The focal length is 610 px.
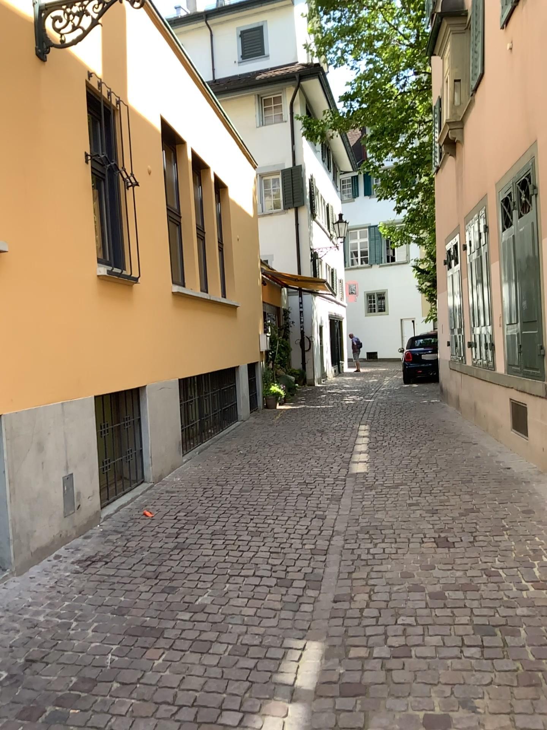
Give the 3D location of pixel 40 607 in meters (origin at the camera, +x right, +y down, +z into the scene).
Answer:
(-1.30, 1.36, 3.37)

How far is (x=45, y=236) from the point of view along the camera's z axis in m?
4.36

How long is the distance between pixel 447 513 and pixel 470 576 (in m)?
1.19

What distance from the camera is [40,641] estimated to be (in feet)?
9.84

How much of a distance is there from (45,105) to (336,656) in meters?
4.15

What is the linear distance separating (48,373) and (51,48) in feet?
7.94

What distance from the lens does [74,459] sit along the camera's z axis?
4.61 meters

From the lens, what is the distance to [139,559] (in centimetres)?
407

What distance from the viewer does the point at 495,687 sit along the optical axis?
2.45 m

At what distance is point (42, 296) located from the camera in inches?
169

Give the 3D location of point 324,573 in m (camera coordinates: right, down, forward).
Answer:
(0.31, 1.30, 3.76)

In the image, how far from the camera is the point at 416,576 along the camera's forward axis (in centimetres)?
359

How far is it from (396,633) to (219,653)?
855mm

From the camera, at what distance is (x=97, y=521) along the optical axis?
15.9ft

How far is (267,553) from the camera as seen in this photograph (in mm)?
4129

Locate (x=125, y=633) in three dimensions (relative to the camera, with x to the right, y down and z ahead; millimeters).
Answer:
(-754, 1363, 3064)
